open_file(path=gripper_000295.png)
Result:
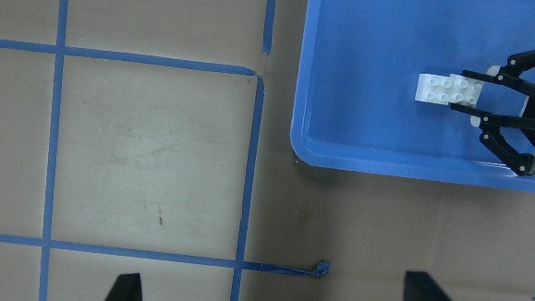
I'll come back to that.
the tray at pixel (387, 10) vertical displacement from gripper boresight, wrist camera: 15.3 centimeters up.
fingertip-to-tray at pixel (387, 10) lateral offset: 15.7 centimeters right.
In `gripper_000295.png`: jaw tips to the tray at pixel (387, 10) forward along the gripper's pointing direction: 35.5 centimeters.
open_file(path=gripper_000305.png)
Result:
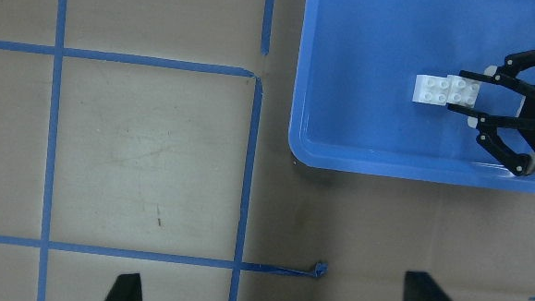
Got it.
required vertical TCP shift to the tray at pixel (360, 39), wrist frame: 11.9 centimeters up.
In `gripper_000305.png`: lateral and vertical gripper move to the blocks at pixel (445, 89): 22.2 centimeters right and 6.1 centimeters up.
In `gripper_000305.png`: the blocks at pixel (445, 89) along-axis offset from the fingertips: 33.8 centimeters.
